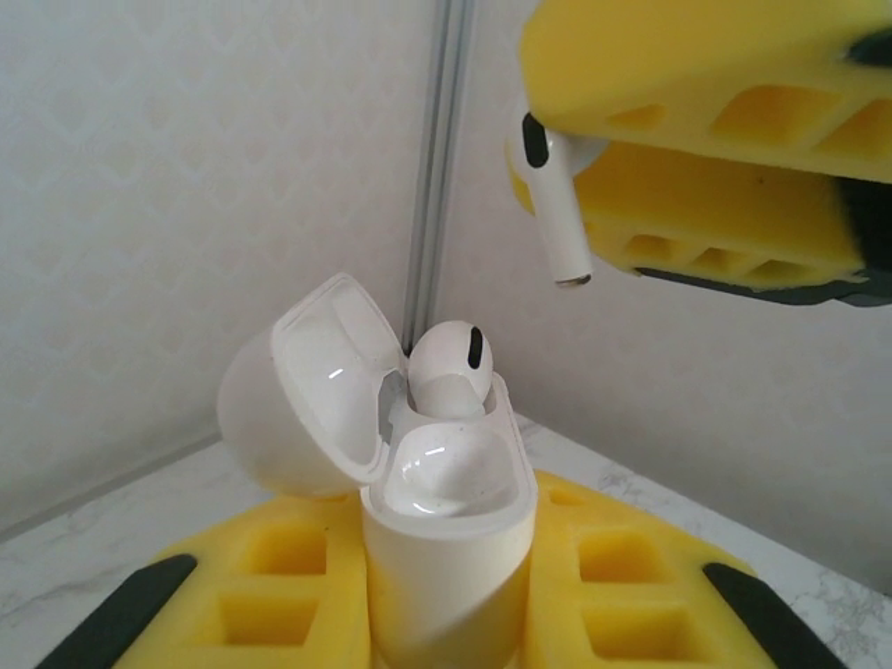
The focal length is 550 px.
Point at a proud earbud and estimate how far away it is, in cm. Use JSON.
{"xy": [450, 361], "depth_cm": 9.1}
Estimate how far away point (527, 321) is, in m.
0.753
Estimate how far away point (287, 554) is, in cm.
6.9
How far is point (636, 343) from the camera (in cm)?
66.8
